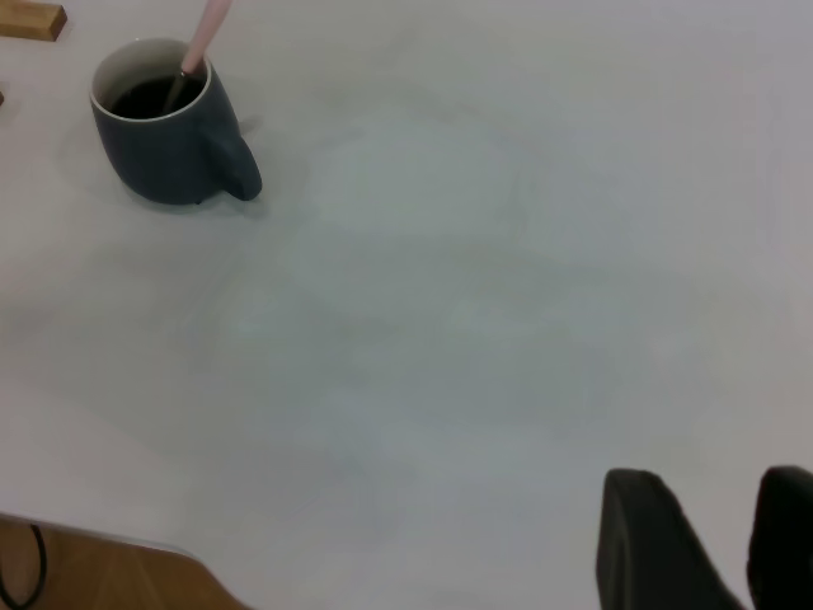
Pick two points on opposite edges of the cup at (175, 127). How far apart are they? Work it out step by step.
Actual size ≈ 9.0 cm
Opposite edges: (109, 156), (230, 104)
Apparent size = √((230 - 109)² + (156 - 104)²) = 132 px
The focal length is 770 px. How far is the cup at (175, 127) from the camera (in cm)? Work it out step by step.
Distance from the camera = focal length × actual size / apparent size = 770 × 9.0 / 132 = 52.5 cm
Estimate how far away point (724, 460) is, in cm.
49.0
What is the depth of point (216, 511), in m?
0.47
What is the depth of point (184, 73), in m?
0.54
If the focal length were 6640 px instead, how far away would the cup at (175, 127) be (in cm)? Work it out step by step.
Distance from the camera = focal length × actual size / apparent size = 6640 × 9.0 / 132 = 452.7 cm
